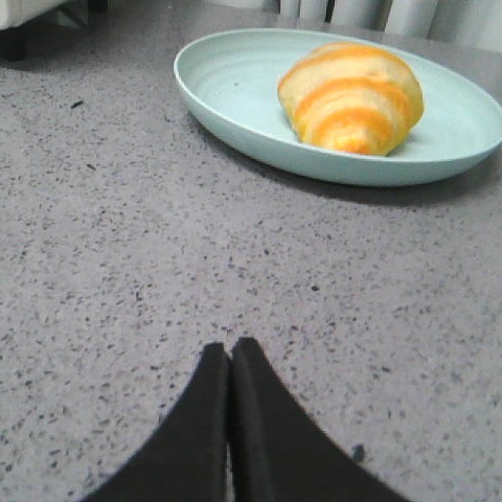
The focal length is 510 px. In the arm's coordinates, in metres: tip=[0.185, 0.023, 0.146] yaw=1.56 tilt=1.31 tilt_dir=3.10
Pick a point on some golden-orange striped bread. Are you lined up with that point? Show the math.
Golden-orange striped bread: pixel (351, 98)
Where the gripper would land, going straight down: (223, 475)
Gap right in the picture ~ 0.066 m
Gap up in the picture ~ 0.186 m
Picture right, in the arm's axes = (cos(yaw), sin(yaw)) = (cos(1.56), sin(1.56)) = (0.011, 1.000)
Picture up, in the arm's axes = (-sin(yaw), cos(yaw)) = (-1.000, 0.011)
Move = gap right * picture right + gap up * picture up = 0.066 * (0.011, 1.000) + 0.186 * (-1.000, 0.011) = (-0.185, 0.068) m
Goal = tip + move = (0.185, 0.023) + (-0.185, 0.068) = (0.000, 0.091) m
Length of the move = sqrt((-0.185)**2 + 0.068**2) = 0.197 m
Lined up (within 0.02 m)? 0.197 >= 0.02, so no
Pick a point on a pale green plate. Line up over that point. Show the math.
Pale green plate: pixel (230, 90)
Where the gripper would land, going straight down: (223, 475)
Gap right in the picture ~ 0.005 m
Gap up in the picture ~ 0.270 m
Picture right, in the arm's axes = (cos(yaw), sin(yaw)) = (cos(1.56), sin(1.56)) = (0.011, 1.000)
Picture up, in the arm's axes = (-sin(yaw), cos(yaw)) = (-1.000, 0.011)
Move = gap right * picture right + gap up * picture up = 0.005 * (0.011, 1.000) + 0.270 * (-1.000, 0.011) = (-0.270, 0.008) m
Goal = tip + move = (0.185, 0.023) + (-0.270, 0.008) = (-0.085, 0.031) m
Length of the move = sqrt((-0.270)**2 + 0.008**2) = 0.270 m
Already lined up (within 0.02 m)? 0.270 >= 0.02, so no
